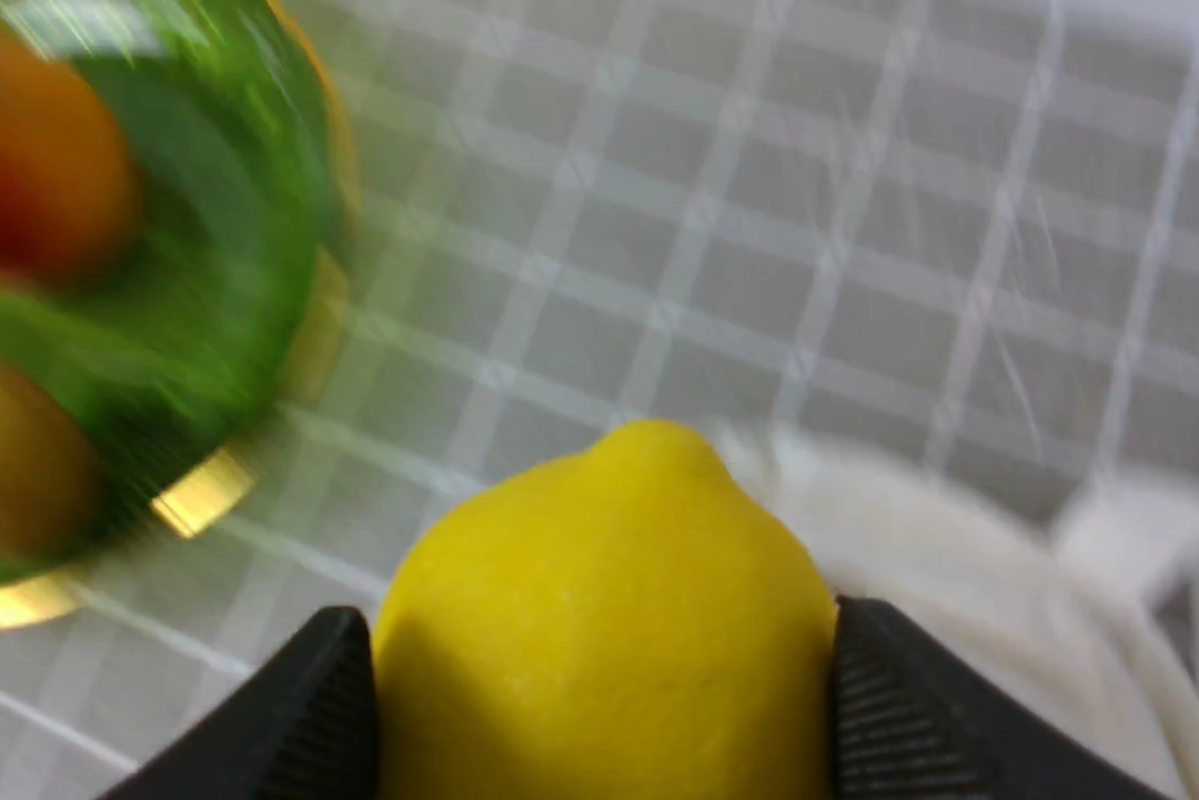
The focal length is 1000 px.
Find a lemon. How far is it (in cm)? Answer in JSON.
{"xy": [603, 635], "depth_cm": 9.9}
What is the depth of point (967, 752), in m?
0.083
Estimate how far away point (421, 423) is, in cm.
34.3
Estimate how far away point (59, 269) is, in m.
0.358
